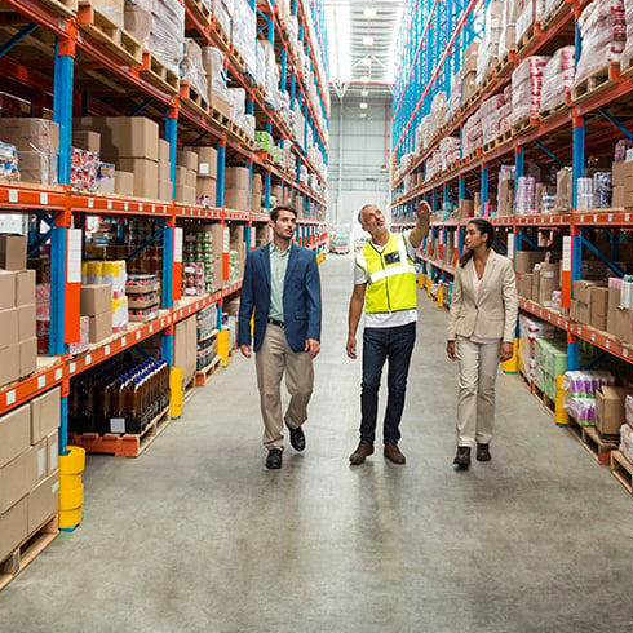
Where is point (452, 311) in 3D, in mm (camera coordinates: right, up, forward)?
(1035, 35, 5667)

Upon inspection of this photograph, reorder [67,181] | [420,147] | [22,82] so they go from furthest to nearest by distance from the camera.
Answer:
[420,147]
[22,82]
[67,181]

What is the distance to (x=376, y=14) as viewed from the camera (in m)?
31.6

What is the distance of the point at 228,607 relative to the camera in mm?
3615

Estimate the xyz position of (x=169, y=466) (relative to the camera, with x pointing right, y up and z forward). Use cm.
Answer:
(-107, -110, 572)

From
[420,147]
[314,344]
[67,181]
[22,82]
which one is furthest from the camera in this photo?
[420,147]

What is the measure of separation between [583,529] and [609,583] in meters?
0.73

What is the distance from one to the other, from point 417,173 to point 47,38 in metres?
19.3

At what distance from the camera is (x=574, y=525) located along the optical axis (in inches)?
181

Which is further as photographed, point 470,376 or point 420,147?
point 420,147

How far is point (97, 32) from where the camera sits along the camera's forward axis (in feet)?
15.3

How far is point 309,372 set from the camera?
566 cm

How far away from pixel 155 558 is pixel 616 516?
2.79 metres

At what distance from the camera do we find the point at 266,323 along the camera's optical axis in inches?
220

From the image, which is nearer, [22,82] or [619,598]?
[619,598]

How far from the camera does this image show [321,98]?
29370mm

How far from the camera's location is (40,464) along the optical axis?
164 inches

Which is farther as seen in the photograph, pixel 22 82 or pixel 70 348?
pixel 22 82

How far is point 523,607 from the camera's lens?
141 inches

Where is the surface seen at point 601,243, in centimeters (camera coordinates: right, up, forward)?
(325, 83, 836)

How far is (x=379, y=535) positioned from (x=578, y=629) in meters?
1.33

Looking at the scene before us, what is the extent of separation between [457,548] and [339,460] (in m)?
1.66

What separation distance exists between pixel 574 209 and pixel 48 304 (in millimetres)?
4540
